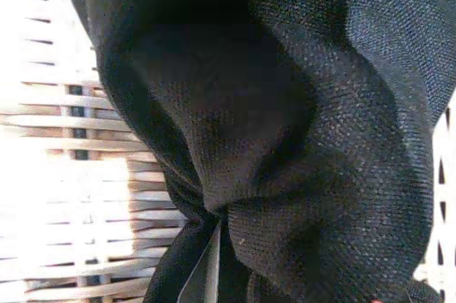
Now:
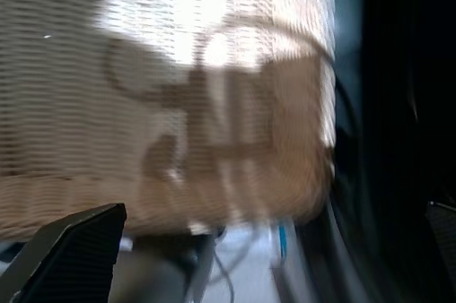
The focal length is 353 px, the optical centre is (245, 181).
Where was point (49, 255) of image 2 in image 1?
on the gripper
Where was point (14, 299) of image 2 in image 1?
on the gripper
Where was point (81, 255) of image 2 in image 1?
on the gripper
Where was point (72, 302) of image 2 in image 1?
on the gripper
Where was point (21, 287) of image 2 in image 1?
on the gripper
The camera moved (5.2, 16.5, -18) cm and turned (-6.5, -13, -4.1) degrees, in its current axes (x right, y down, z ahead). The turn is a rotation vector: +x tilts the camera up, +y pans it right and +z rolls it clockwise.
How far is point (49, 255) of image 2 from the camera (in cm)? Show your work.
Same point in image 1: it moves with the camera, so can't triangulate
Estimated depth ~ 7.1 cm
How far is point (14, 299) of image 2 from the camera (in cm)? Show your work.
Same point in image 1: it moves with the camera, so can't triangulate
Estimated depth ~ 6.2 cm
